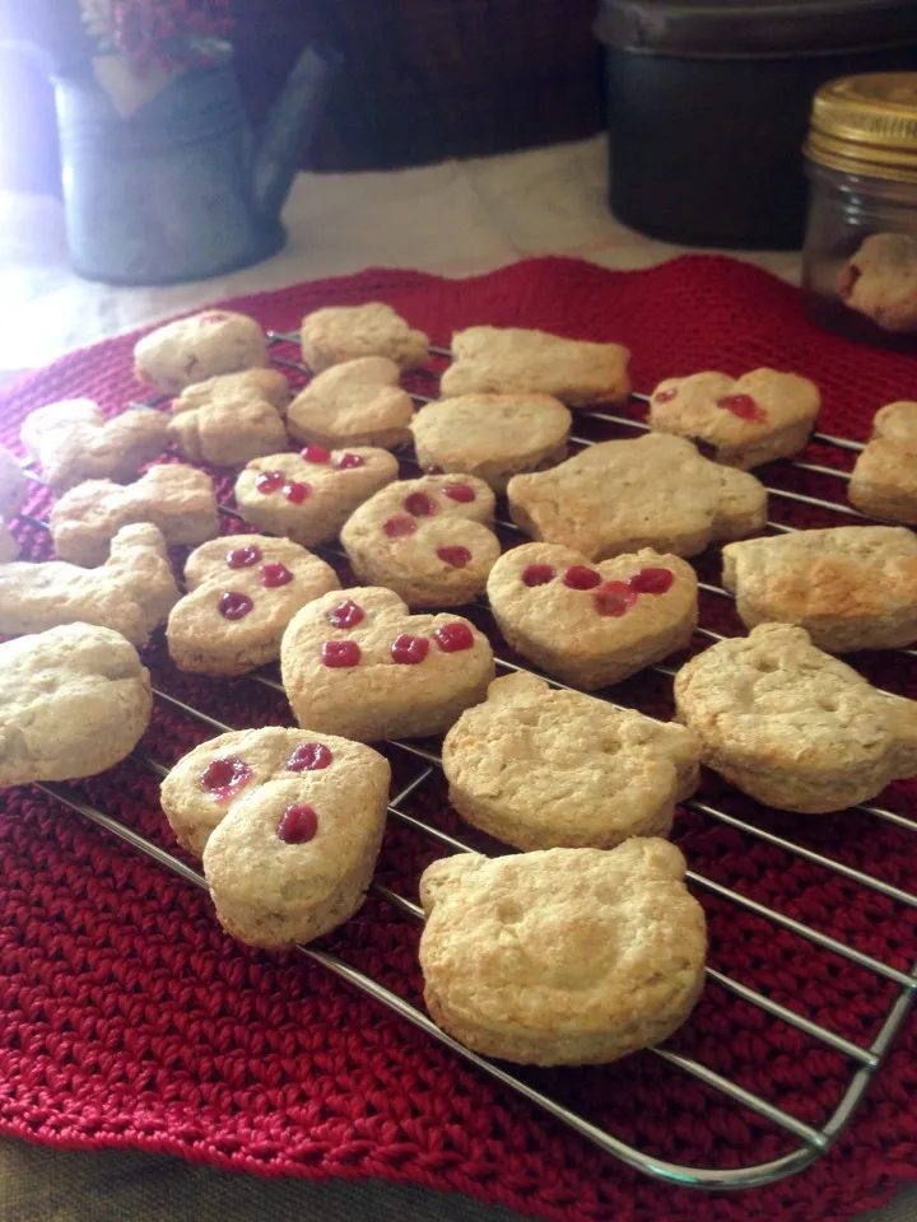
[request] How wide is the baked scone at pixel (563, 951) from the gripper's point of view? In centimetres, please. No need to be exact.
[reply] 5 centimeters
[request] Compare the baked scone at pixel (563, 951) with the watering can spout: which one is closer to the camera?
[reply] The baked scone
[request] How much distance lies between the baked scone at pixel (563, 951) and the watering can spout at pixel (291, 129), point to point? In centimetres, please. No need to be exact.
[reply] 35 centimeters
